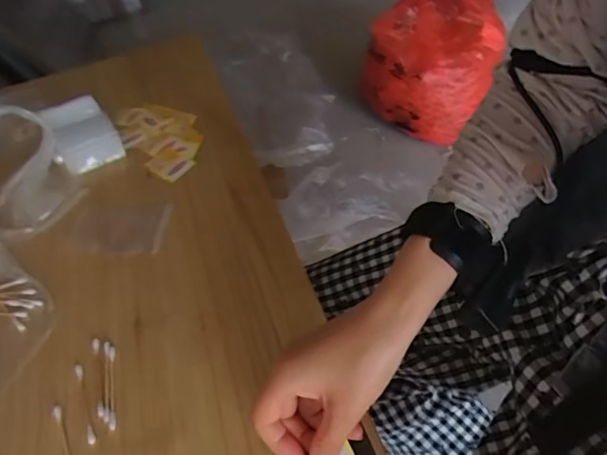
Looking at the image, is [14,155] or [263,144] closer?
[14,155]

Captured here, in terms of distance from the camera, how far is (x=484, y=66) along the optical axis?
123.4cm

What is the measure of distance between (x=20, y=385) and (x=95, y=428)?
8.2cm

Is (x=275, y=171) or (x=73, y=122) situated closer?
(x=73, y=122)

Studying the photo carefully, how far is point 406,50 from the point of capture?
1.24 metres

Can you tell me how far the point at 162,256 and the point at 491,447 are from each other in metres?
0.34

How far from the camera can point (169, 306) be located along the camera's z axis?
0.44 m

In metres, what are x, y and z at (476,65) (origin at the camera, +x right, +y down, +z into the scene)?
(0.455, -0.425, 1.228)

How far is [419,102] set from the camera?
4.144ft

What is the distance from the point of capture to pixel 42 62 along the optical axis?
4.806 feet

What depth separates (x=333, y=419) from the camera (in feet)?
0.97

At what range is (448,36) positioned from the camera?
1225 millimetres

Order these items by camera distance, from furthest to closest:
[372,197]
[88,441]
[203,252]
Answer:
[372,197] > [203,252] > [88,441]

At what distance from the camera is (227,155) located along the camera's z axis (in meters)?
0.60

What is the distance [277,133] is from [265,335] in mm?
1014

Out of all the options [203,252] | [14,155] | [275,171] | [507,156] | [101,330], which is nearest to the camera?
[507,156]

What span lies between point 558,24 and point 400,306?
203mm

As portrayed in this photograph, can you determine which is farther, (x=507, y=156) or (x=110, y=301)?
(x=110, y=301)

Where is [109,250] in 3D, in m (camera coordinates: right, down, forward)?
(-0.199, 0.024, 0.493)

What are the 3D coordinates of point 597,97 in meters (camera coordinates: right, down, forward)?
(0.195, -0.086, 0.309)

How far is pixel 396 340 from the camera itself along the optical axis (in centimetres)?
29.2

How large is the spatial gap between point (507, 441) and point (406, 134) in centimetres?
113.6

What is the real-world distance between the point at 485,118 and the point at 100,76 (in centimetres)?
58.1
